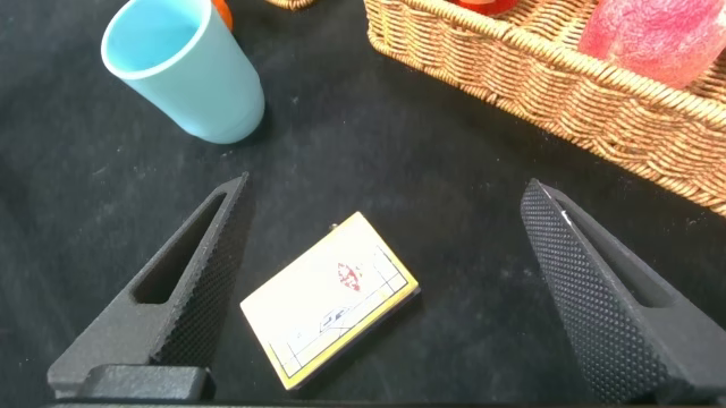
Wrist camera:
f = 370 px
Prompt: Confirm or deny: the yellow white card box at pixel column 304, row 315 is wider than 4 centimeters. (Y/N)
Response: Y

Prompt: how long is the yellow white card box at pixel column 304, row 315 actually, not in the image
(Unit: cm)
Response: 9.7

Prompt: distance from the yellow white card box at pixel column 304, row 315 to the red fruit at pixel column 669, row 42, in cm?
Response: 24.6

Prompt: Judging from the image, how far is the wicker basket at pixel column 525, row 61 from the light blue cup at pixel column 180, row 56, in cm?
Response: 20.5

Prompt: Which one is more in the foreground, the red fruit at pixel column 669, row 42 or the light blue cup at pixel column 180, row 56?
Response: red fruit

